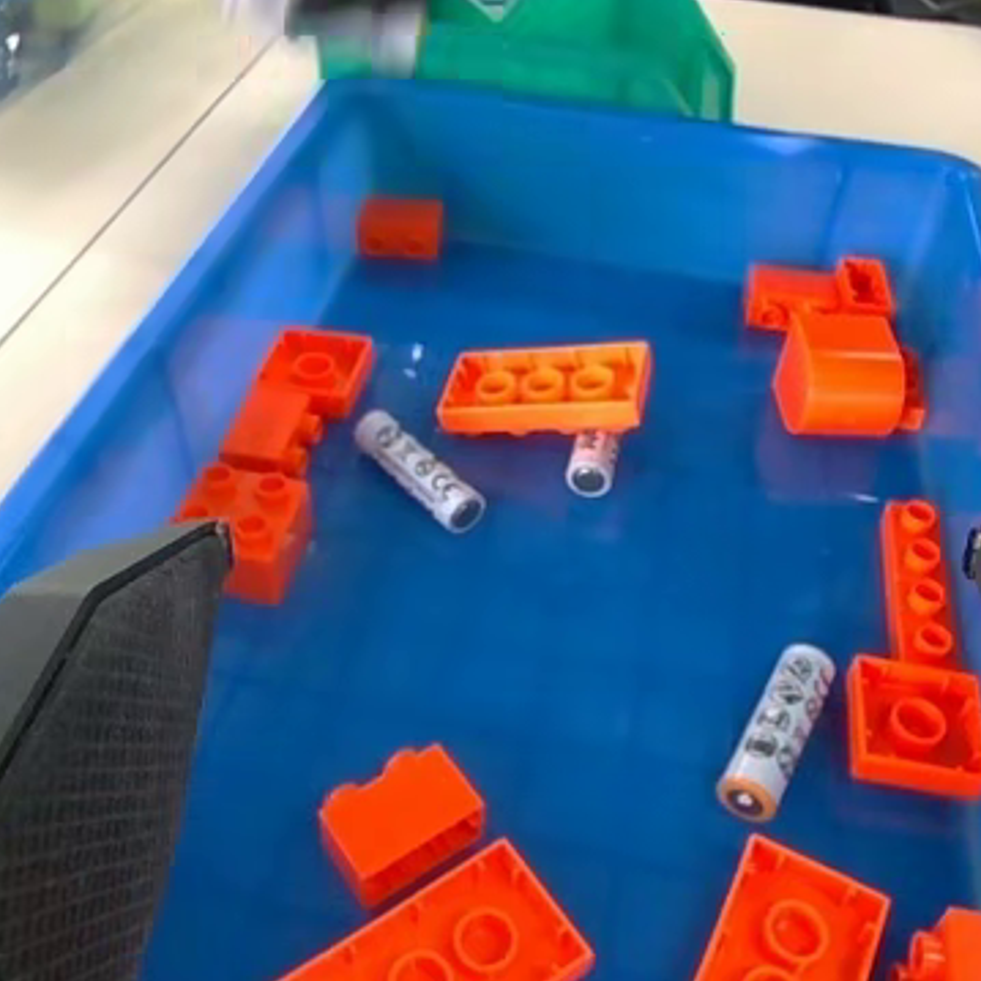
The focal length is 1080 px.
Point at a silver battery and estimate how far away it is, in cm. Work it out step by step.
Pixel: (457, 506)
Endpoints: (363, 418), (475, 522)
Size in the image = √((475 − 363)² + (522 − 418)²) = 153 px
Real size ≈ 4.6 cm
Depth = focal length × real size / size in the image = 1080 × 4.6 / 153 = 32.5 cm
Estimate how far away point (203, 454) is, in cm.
30.7
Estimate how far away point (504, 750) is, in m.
0.257
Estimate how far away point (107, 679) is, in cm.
7.3
